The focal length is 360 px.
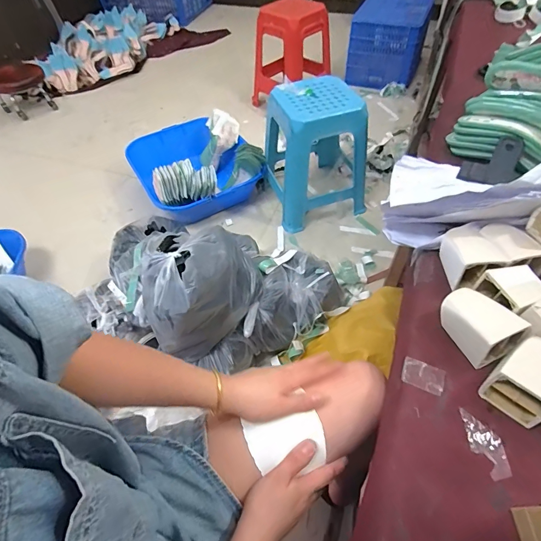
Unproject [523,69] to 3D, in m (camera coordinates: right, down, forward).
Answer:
(0.431, -0.342, 0.611)

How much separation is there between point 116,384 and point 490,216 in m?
0.52

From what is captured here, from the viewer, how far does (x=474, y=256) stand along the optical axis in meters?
0.46

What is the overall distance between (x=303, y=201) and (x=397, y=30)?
136.0 cm

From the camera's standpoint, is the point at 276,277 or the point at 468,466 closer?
the point at 468,466

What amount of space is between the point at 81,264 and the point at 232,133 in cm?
88.7

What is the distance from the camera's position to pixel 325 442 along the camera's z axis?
43.4cm

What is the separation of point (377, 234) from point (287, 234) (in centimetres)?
37.7

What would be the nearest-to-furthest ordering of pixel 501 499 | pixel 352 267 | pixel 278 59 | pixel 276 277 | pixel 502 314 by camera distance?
pixel 501 499 → pixel 502 314 → pixel 276 277 → pixel 352 267 → pixel 278 59

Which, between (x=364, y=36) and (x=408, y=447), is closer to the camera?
(x=408, y=447)

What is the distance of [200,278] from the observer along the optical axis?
2.742 ft

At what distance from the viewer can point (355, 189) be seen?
4.747ft

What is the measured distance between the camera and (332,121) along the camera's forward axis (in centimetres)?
125.3

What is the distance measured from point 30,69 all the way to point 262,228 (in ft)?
5.95

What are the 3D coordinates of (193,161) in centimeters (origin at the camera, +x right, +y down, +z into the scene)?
(-38.5, -54.7, 179.2)

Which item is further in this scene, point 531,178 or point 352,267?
point 352,267

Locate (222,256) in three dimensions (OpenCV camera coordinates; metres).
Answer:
(-0.125, -0.036, 0.920)

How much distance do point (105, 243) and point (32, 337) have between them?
1.45 m

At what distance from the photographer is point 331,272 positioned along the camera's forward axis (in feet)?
3.82

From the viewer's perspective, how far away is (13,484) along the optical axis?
0.17 meters

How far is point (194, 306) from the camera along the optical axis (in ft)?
2.71

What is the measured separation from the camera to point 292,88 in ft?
4.38

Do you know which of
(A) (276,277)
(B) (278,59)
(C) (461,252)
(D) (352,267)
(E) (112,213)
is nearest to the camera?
(C) (461,252)
